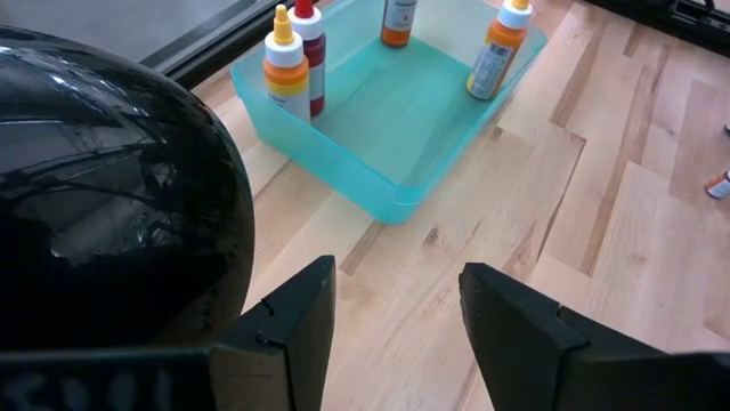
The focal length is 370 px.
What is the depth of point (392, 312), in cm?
26.9
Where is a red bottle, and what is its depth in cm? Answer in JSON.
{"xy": [313, 39], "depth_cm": 29.1}
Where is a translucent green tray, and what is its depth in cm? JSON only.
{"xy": [402, 120], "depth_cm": 37.1}
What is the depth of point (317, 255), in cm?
28.7
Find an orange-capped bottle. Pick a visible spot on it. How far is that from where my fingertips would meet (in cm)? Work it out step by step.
Where the fingertips would meet: pixel (402, 273), depth: about 11.0 cm
Orange-capped bottle: pixel (508, 29), depth: about 33.1 cm
Ahead = object depth - fingertip depth = 33.1 - 11.0 = 22.1 cm
Right of the fingertips: about 11.6 cm
Down from the fingertips: about -18.1 cm
Total distance = sqrt(ahead^2 + right^2 + down^2) = sqrt(22.1^2 + 11.6^2 + (-18.1)^2) = 30.8 cm
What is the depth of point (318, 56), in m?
0.306
